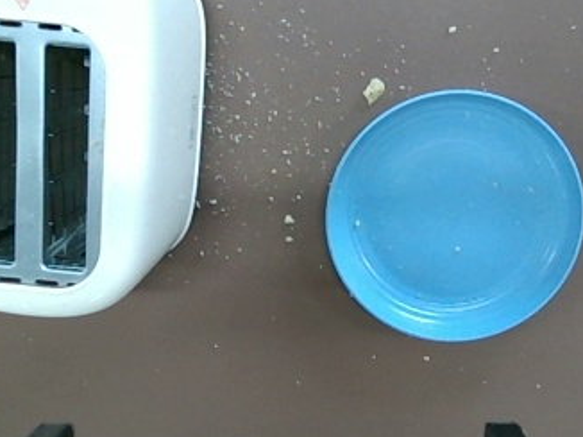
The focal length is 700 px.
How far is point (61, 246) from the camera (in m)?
0.418
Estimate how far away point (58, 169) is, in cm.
40.5
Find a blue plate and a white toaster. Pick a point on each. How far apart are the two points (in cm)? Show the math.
Blue plate: at (456, 199), depth ≈ 54.6 cm
White toaster: at (52, 133), depth ≈ 39.7 cm
Difference in the image plane ≈ 26.4 cm
Depth difference = 54.6 - 39.7 = 14.9 cm
Straight-line distance = sqrt(difference in the image plane^2 + depth difference^2) = sqrt(26.4^2 + 14.9^2) = 30.3 cm
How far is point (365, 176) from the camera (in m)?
0.540
